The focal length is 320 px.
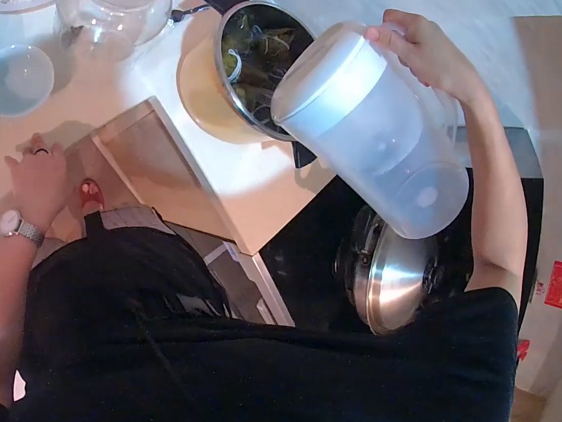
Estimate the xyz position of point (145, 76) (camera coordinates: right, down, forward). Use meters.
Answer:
(-0.218, -0.239, 0.473)

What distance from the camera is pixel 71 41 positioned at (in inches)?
14.11

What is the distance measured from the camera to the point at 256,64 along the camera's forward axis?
0.474m

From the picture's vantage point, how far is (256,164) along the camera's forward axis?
637 mm

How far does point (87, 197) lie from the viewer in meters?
1.065

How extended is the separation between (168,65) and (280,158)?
301 millimetres

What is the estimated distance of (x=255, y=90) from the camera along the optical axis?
464 millimetres

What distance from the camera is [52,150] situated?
355mm

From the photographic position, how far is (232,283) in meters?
1.499

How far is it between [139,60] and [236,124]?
221 mm

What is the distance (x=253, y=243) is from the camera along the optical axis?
0.648 meters

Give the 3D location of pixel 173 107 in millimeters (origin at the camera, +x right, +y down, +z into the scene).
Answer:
(-180, -186, 513)

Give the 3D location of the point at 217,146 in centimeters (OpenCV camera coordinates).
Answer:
(-11.5, -12.1, 57.4)

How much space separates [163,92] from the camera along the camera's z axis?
0.497 meters

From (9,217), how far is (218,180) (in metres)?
0.391

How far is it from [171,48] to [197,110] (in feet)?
0.431

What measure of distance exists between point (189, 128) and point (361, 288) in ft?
1.614
